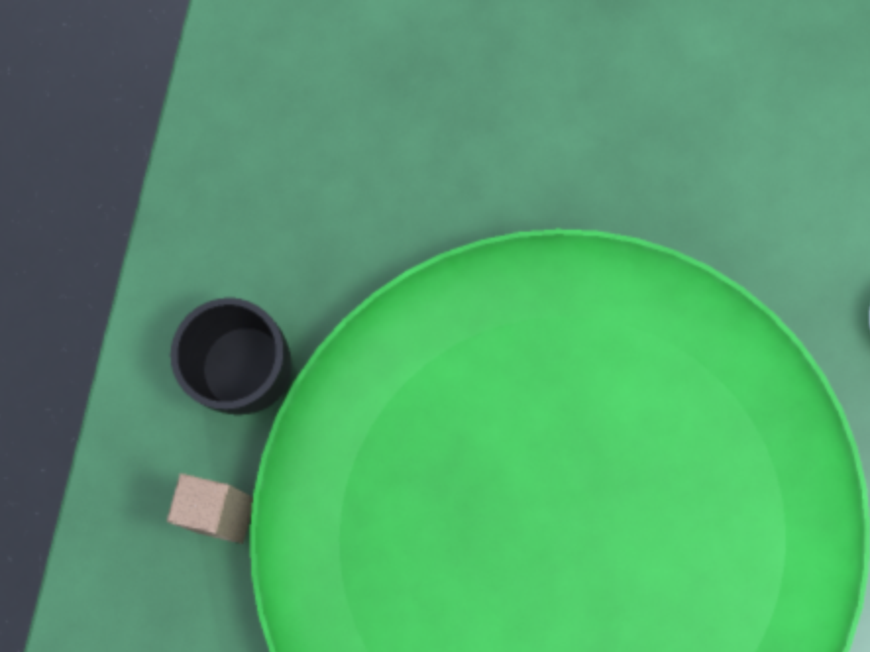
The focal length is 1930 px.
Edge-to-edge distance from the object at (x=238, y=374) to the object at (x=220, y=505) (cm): 3.2 cm
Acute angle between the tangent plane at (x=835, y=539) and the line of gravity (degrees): 62 deg
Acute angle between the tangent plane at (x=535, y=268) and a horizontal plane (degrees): 28 deg
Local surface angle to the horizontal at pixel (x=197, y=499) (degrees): 0 deg
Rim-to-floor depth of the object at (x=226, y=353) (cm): 3.8 cm
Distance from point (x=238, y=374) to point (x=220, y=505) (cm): 8.6 cm
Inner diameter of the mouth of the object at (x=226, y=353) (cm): 4.4 cm
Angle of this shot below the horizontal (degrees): 77 deg
